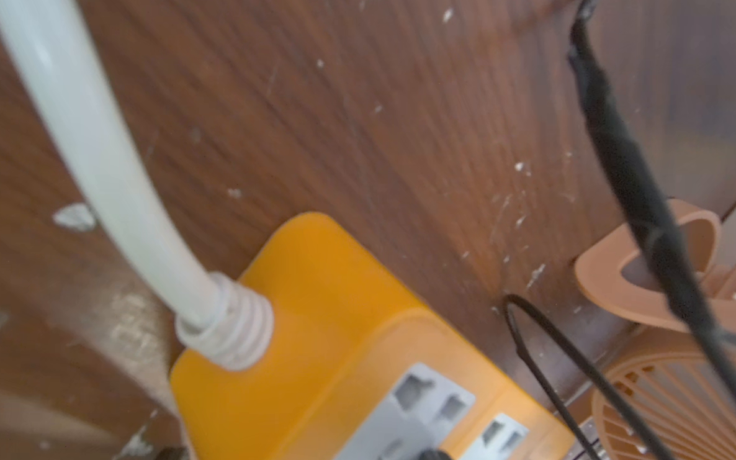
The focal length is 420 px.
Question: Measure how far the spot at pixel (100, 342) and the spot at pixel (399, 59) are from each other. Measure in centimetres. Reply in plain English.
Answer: Around 7.4 cm, point to point.

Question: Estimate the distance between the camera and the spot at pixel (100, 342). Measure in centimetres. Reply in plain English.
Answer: Looks like 6.8 cm.

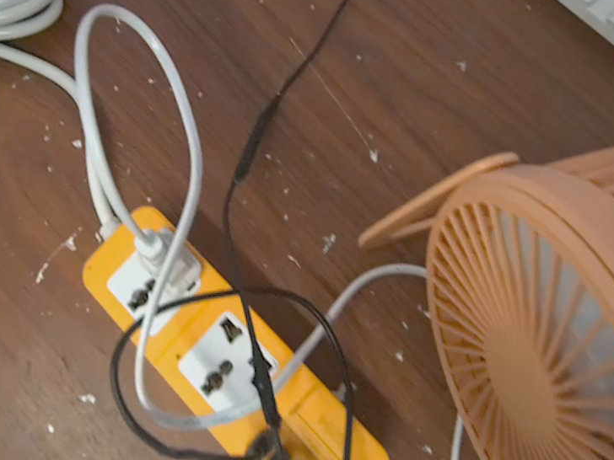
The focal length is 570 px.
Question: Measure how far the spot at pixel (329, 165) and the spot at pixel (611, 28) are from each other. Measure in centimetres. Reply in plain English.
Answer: Around 15.0 cm, point to point.

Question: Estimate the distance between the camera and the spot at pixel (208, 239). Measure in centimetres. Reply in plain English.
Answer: Looks like 29.2 cm.

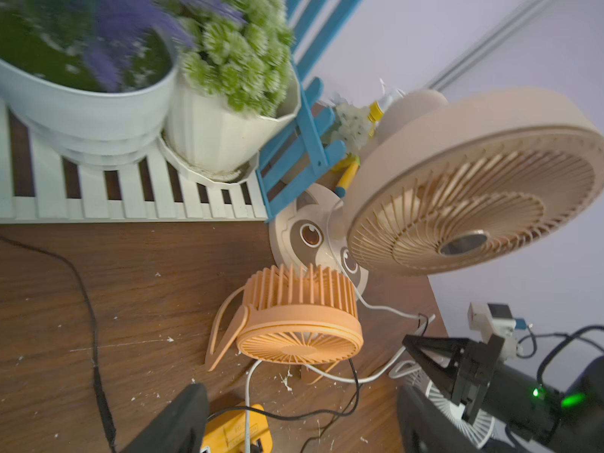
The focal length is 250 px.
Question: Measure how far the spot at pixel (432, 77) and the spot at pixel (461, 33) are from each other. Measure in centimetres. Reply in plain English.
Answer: Around 10.1 cm, point to point.

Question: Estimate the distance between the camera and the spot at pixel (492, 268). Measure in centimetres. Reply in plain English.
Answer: Looks like 59.5 cm.

